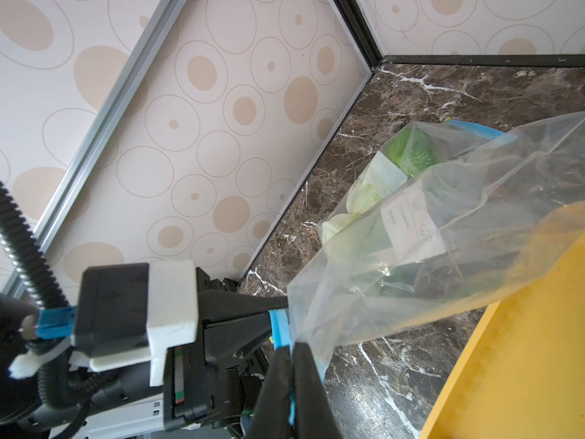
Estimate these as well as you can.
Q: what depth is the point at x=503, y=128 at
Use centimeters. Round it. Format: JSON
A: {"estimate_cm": 40}
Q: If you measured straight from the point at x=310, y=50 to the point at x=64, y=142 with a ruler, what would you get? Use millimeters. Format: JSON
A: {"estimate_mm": 541}
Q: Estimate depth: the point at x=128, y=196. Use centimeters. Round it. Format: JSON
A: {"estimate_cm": 52}
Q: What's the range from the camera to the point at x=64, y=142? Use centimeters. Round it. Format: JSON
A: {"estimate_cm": 43}
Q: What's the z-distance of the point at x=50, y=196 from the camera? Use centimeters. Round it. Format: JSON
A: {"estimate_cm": 45}
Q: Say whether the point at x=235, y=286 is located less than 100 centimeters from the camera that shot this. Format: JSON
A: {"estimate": true}
